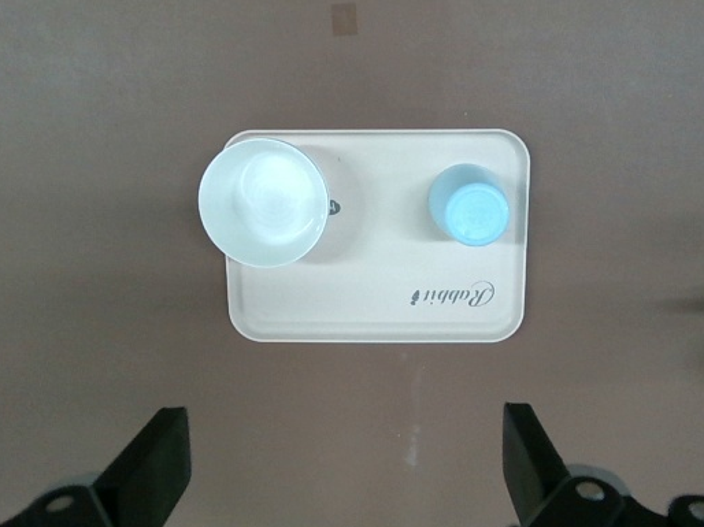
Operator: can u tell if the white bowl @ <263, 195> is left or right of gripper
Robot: From what I can see, left.
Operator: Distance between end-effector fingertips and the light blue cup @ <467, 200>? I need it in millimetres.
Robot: Estimated at 309 mm.
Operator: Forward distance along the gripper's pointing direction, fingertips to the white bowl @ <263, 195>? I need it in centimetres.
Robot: Looks like 36.6 cm.
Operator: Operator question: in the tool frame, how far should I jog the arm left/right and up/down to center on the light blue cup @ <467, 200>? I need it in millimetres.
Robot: Move 82 mm right and 48 mm up.
